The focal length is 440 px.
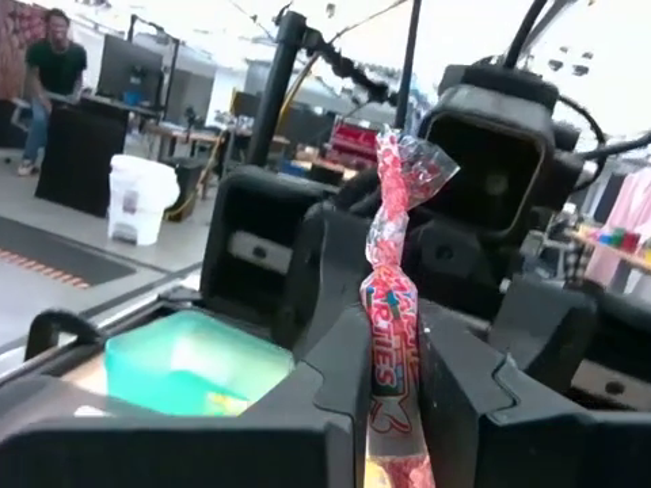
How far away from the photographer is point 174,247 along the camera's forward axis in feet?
11.842

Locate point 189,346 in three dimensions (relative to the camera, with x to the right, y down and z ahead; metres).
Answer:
(-0.152, 0.115, 0.499)

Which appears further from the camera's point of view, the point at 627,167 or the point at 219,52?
the point at 219,52

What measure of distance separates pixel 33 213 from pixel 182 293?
140.01 inches

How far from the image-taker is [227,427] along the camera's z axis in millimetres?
35

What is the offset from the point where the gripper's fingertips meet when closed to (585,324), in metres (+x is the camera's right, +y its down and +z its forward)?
(0.068, 0.006, 0.028)

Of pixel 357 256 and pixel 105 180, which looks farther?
pixel 105 180

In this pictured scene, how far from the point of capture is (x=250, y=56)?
491.6 cm

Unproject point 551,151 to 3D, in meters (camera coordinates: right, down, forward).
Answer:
(0.081, -0.034, 0.154)

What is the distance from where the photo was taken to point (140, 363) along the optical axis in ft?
1.378

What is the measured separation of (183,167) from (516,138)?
4180 millimetres

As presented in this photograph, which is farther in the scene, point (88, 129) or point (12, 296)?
point (88, 129)

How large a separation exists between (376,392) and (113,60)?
14.982 ft

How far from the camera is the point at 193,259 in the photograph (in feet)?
11.327

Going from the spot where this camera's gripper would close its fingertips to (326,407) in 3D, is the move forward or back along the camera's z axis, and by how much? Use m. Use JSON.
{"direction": "back", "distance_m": 0.049}

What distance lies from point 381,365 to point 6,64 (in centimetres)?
536.2

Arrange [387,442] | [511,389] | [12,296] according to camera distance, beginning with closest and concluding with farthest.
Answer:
[511,389] < [387,442] < [12,296]

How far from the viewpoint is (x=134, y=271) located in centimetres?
294.4

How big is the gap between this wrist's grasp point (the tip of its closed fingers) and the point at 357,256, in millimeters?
45

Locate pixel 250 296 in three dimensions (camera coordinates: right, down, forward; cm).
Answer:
(-3.4, 2.4, 20.6)

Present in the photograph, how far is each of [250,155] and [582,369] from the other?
900 mm

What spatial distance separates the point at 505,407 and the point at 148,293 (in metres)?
2.870

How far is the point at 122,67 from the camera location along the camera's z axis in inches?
157.28

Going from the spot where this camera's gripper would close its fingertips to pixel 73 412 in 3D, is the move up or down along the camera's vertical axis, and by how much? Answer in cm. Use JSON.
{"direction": "down", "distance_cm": 9.7}

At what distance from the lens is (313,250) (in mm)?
156

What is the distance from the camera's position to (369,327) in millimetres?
93

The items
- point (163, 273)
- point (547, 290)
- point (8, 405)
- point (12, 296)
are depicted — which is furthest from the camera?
point (163, 273)
